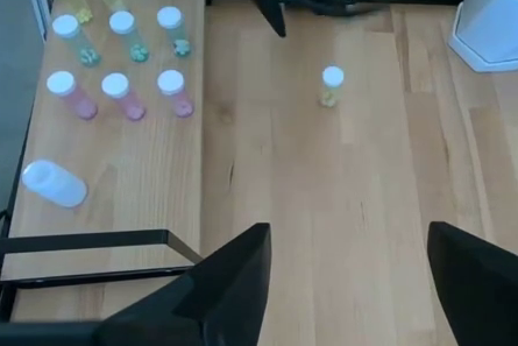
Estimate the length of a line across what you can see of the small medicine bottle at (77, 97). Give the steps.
True size ≈ 6.1 cm
Edges: (51, 74), (95, 113)
Apparent size = √((95 − 51)² + (113 − 74)²) = 59 px
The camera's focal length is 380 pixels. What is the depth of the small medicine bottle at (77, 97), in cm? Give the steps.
Distance from the camera = focal length × true size ÷ apparent size = 380 × 6.1 ÷ 59 = 39.3 cm
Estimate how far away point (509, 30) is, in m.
0.485
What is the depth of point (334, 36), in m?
0.572
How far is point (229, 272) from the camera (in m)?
0.074
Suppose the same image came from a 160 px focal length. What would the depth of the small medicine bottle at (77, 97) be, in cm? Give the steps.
Distance from the camera = focal length × true size ÷ apparent size = 160 × 6.1 ÷ 59 = 16.5 cm
